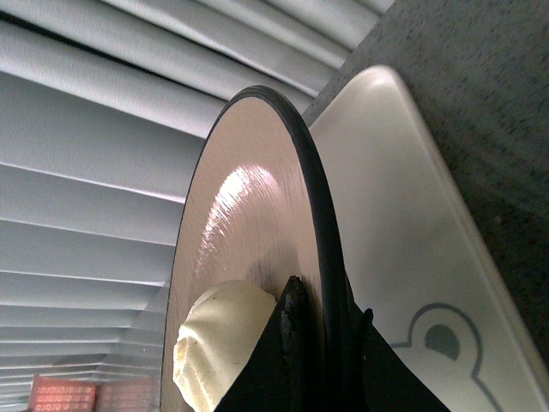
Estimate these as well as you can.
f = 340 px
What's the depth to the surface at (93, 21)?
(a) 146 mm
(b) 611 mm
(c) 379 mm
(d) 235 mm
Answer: (d) 235 mm
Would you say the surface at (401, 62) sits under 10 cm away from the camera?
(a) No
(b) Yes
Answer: (a) No
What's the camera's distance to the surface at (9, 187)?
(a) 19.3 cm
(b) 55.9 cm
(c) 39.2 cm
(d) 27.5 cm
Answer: (c) 39.2 cm
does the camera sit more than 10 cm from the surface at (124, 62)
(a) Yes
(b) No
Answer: (a) Yes
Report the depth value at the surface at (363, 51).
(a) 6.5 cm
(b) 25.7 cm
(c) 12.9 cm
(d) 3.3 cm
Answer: (b) 25.7 cm
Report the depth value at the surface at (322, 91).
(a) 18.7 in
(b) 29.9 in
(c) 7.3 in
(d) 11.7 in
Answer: (d) 11.7 in
